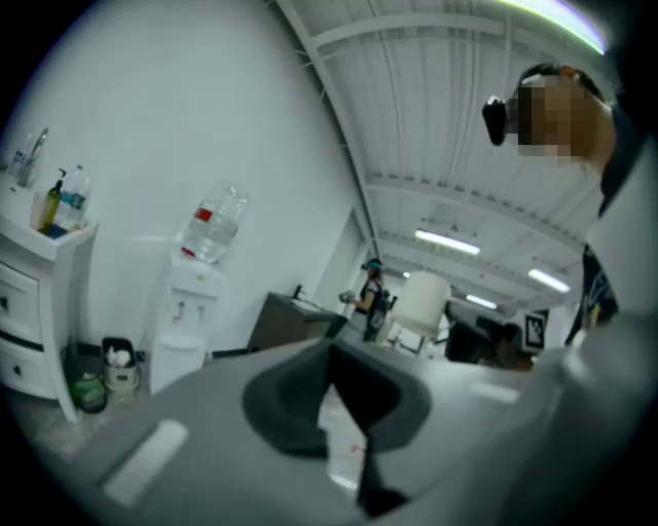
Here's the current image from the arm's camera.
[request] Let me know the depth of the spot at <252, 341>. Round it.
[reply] Around 1.4 metres
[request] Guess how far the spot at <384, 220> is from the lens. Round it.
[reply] Around 3.2 metres
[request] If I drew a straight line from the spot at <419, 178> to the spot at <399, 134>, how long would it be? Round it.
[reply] Around 0.7 metres
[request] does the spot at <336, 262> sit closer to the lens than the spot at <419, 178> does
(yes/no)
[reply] No
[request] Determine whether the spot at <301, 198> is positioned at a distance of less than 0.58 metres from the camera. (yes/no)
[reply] No
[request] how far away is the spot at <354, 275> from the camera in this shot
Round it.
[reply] Around 3.7 metres
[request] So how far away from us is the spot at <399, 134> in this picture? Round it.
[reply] Around 1.3 metres
